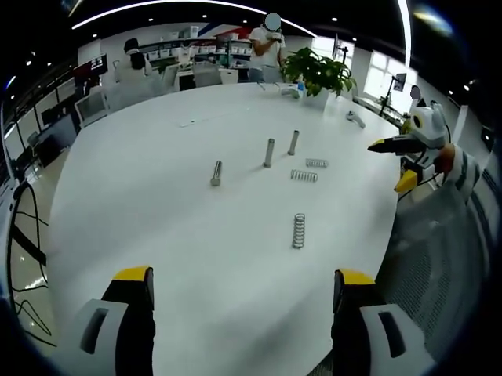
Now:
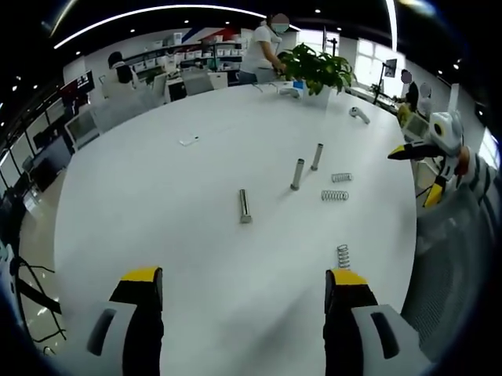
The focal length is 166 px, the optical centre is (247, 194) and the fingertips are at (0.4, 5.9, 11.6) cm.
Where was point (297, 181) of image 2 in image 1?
[269, 159]
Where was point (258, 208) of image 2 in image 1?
[229, 177]
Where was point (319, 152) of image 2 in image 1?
[295, 138]
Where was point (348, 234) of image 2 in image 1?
[310, 209]
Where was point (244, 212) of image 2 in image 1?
[215, 176]
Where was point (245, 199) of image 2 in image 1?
[219, 168]
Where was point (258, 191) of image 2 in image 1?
[233, 164]
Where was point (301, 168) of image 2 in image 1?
[272, 147]
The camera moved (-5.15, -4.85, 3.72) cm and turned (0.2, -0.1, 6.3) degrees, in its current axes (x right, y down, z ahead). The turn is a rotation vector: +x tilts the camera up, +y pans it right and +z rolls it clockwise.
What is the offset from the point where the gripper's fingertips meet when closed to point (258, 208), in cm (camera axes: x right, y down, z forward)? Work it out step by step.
Same point in image 1: (229, 177)
Lens distortion: small
With the camera's turn undone = (229, 177) rotated by (-0.2, 0.1, -6.3) degrees = (228, 180)
Disparity in x = 228 − 258 = -30 px
Pixels from centre = 228 − 247 = -19 px
Depth = (focal length × move right − pixels from centre × move ahead) / disparity = (166 × (-5.15) − (-19) × 3.72) / (-30) = (-854.9 − (-70.68)) / (-30) = -784.22 / (-30) = 26.1 cm
Right of the camera = (x − centre x) × depth / focal length = (258 − 247) × 26.1 / 166 = 1.7 cm
Down from the camera = (y − centre y) × depth / focal length = (208 − 194) × 26.1 / 166 = 2.2 cm
From the fingertips = (right, down, depth) − fingertips = (1.7, 2.2, 26.1) − (0.4, 5.9, 11.6) = (1.3, -3.7, 14.5) cm
Is that point where the fingertips would close? no
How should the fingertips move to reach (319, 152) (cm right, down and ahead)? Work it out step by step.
Same point in image 1: (295, 138)
Lens distortion: too large to triangulate
Estimated depth ≈ 29.5 cm
Right of the camera ≈ 14.2 cm
Down from the camera ≈ -8.3 cm
From the fingertips = (right, down, depth) − fingertips = (14.2, -8.3, 29.5) − (0.4, 5.9, 11.6) = (13.8, -14.2, 17.9) cm
Is that point where the fingertips would close? no
